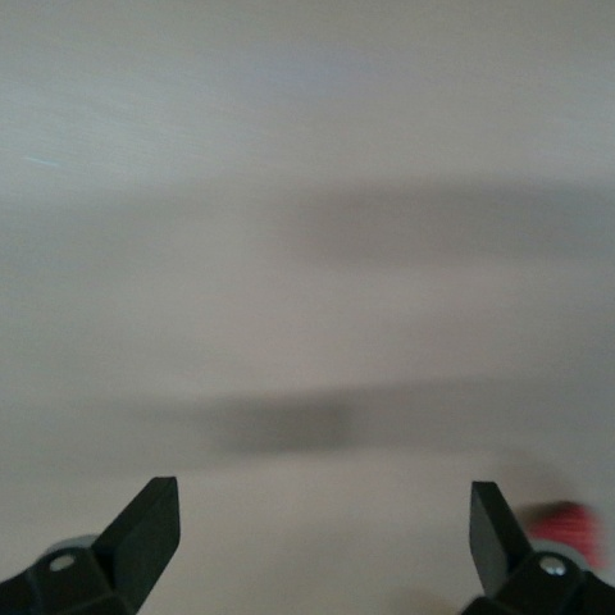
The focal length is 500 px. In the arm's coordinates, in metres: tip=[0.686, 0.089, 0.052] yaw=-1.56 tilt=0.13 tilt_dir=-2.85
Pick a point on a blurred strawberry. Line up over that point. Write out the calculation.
Blurred strawberry: at (570, 532)
Going straight down, the gripper lands at: (331, 418)
Gap right in the image: about 0.104 m
Gap up in the image: about -0.051 m
Image right, in the arm's axes = (cos(yaw), sin(yaw)) = (cos(-1.56), sin(-1.56)) = (0.011, -1.000)
Image up, in the arm's axes = (-sin(yaw), cos(yaw)) = (1.000, 0.011)
Move = gap right * image right + gap up * image up = 0.104 * (0.011, -1.000) + (-0.051) * (1.000, 0.011) = (-0.050, -0.105) m
New position = tip + move = (0.686, 0.089) + (-0.050, -0.105) = (0.636, -0.016) m
Length of the move = sqrt((-0.050)^2 + (-0.105)^2) = 0.116 m
Lined up to begin with (within 0.02 m)? 0.116 >= 0.02, so no
